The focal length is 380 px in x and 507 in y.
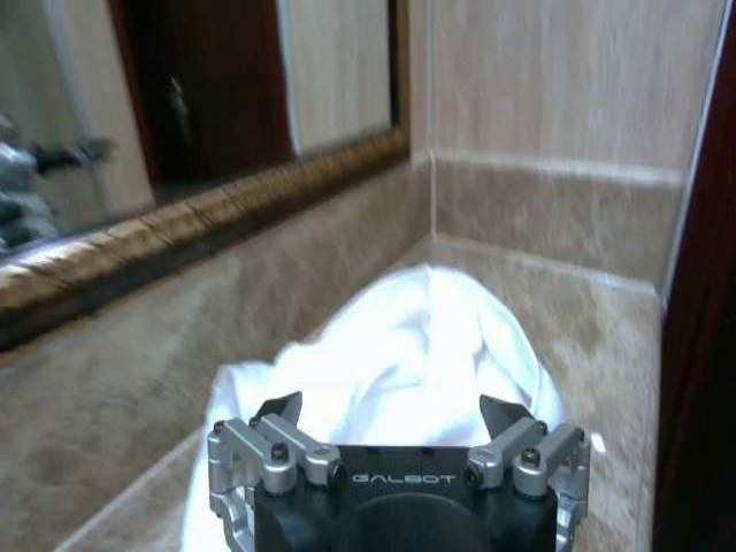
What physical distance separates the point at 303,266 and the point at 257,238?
6.9cm

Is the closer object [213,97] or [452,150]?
[452,150]

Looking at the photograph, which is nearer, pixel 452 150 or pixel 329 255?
pixel 329 255

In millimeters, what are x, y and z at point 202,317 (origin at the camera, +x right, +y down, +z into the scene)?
(-155, 26, 338)

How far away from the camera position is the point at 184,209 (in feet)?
0.993

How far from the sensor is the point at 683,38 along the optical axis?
45.4 centimetres

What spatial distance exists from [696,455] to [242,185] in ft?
2.340

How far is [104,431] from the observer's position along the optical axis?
11.23 inches

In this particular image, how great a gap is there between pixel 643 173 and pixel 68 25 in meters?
1.721

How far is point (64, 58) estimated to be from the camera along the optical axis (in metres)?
1.349

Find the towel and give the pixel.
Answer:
[403, 368]

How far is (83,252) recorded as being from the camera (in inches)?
9.74

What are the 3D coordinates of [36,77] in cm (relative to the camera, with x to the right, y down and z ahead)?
(-122.0, -54.8, 134.6)

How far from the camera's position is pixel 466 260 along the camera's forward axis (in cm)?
63.9

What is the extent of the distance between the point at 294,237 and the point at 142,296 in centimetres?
15.9

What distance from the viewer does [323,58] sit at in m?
0.759

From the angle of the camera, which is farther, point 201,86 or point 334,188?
point 201,86

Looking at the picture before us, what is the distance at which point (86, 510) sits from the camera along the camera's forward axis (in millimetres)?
284
